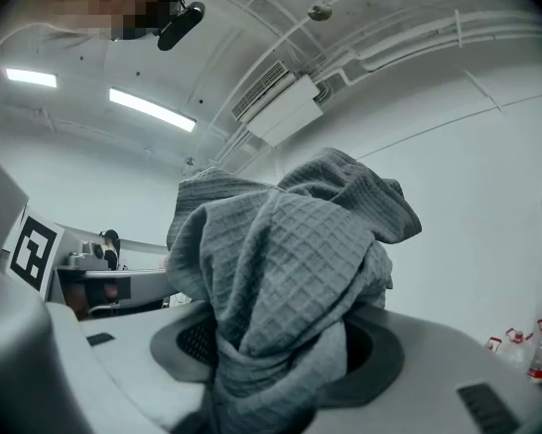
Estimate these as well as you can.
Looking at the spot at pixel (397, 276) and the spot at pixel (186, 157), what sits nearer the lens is the spot at pixel (397, 276).
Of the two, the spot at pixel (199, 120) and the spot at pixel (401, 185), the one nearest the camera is the spot at pixel (401, 185).
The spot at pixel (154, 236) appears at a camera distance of 2.24 meters.
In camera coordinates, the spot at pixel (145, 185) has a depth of 2.28 meters.
